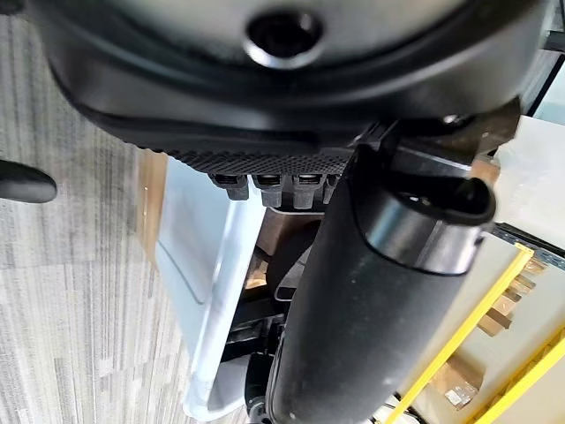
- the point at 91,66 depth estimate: 1.7 in
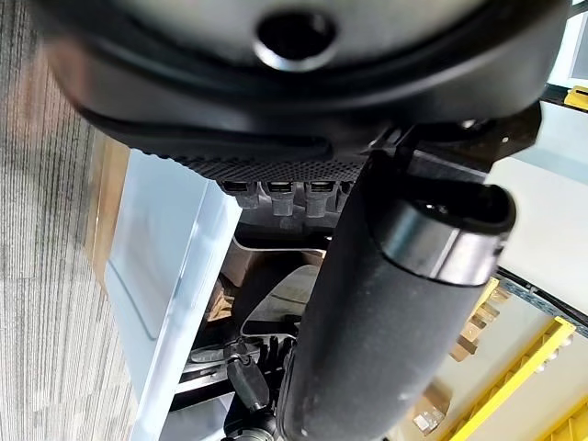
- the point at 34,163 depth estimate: 18.4 in
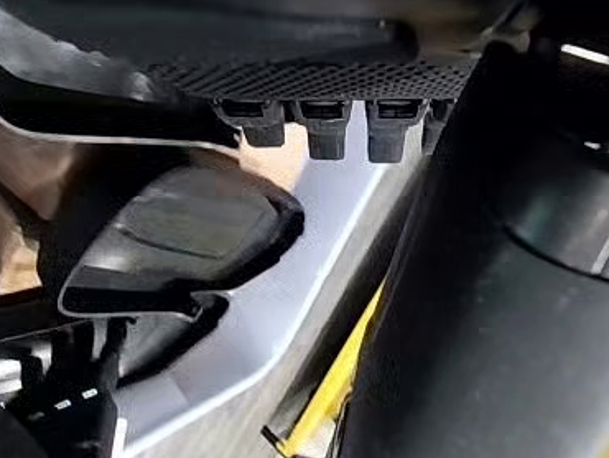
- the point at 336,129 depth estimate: 5.9 in
